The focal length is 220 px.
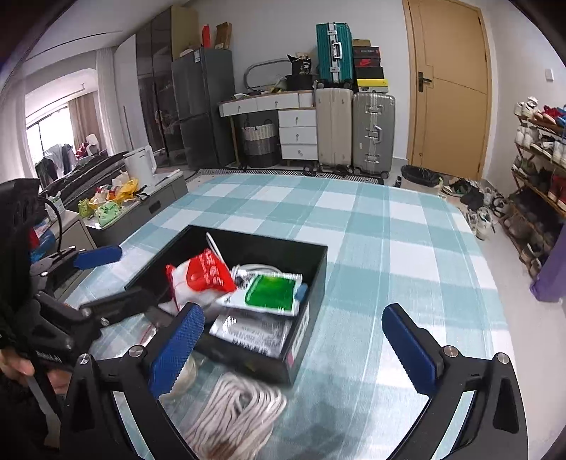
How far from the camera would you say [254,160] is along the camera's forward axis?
2018 mm

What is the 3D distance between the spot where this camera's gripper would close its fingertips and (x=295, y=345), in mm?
34

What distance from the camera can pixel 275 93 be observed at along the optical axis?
5.087ft

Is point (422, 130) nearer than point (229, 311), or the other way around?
point (229, 311)

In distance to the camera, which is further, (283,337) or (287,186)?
(287,186)

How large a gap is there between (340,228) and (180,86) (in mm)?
2514

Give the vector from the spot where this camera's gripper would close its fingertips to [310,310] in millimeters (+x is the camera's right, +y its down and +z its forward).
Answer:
(12, 16, 41)

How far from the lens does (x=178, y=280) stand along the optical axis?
18.8 cm

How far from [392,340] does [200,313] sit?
0.334ft

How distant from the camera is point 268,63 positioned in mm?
1640

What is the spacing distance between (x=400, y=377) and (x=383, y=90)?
6.264ft

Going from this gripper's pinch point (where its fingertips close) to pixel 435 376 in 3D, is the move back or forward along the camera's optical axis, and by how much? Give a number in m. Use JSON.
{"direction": "back", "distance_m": 0.074}

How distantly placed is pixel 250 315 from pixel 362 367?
0.115m

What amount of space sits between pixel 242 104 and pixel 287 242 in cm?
202.9

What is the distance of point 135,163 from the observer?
0.845m

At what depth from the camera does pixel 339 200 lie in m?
0.437

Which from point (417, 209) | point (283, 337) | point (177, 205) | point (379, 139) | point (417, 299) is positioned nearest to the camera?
point (283, 337)

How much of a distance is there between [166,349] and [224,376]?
0.107 metres

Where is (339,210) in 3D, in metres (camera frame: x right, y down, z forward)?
(0.086, -0.066, 0.404)

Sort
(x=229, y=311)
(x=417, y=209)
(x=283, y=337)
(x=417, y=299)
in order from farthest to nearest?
1. (x=417, y=209)
2. (x=417, y=299)
3. (x=229, y=311)
4. (x=283, y=337)

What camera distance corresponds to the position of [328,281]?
26.4 centimetres

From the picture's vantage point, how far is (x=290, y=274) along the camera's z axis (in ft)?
0.761

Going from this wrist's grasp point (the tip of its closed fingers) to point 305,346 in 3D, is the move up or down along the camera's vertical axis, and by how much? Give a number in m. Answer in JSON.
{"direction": "down", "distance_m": 0.054}

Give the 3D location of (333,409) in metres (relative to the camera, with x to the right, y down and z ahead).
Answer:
(0.033, 0.139, 0.143)

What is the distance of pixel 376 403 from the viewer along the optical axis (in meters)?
0.142

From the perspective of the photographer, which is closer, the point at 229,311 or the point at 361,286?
the point at 229,311

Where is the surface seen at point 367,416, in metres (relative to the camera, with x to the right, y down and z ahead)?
(0.062, 0.144, 0.133)
